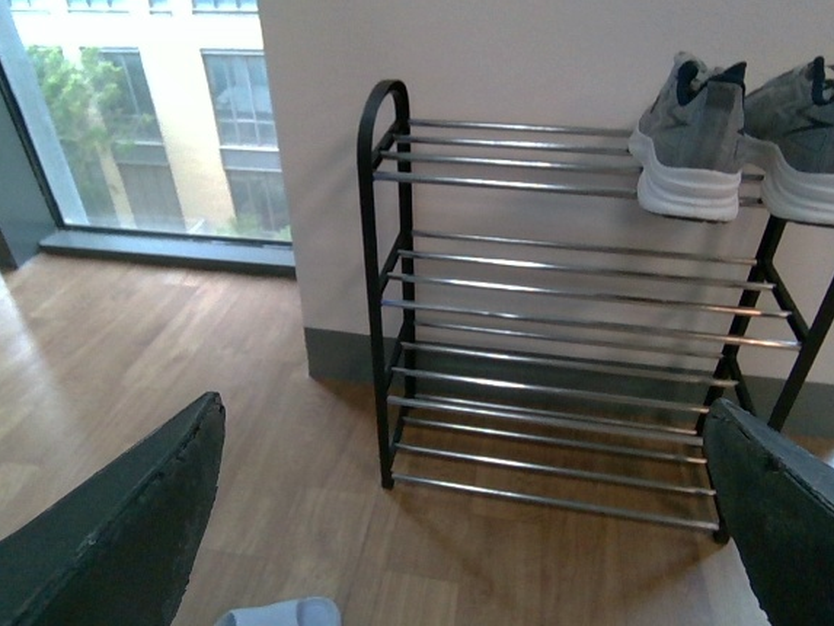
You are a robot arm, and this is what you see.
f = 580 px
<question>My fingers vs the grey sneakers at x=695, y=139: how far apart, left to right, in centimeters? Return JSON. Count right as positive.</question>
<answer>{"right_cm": 21.4}</answer>
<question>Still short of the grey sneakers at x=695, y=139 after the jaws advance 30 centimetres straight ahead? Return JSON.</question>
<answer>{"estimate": true}</answer>
